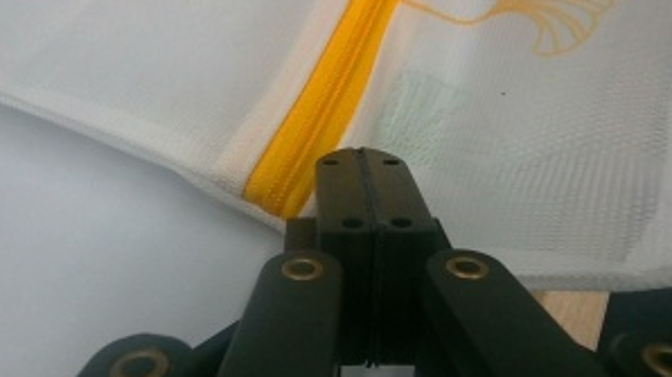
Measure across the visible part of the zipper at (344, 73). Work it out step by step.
Actual size ≈ 1.4 cm
Edge pixels: (318, 59), (366, 85)
Apparent size = √((366 - 318)² + (85 - 59)²) = 55 px
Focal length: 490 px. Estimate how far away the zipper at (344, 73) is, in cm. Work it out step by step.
Depth = focal length × actual size / apparent size = 490 × 1.4 / 55 = 12.5 cm
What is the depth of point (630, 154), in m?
0.100
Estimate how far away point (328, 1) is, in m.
0.135
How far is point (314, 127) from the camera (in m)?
0.117
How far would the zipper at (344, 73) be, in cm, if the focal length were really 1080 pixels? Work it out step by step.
Depth = focal length × actual size / apparent size = 1080 × 1.4 / 55 = 27.5 cm
